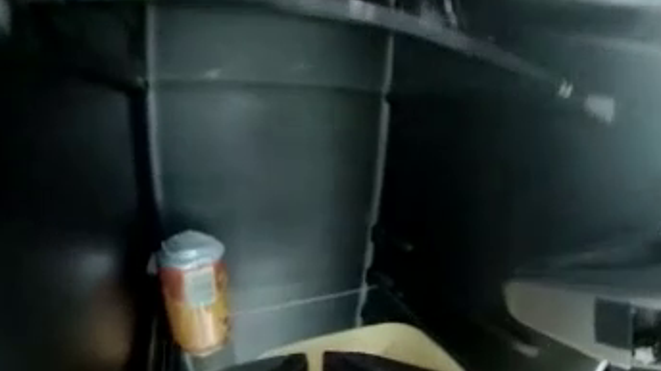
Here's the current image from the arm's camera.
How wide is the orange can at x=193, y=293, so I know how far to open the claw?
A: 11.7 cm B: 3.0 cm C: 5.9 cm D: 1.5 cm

C

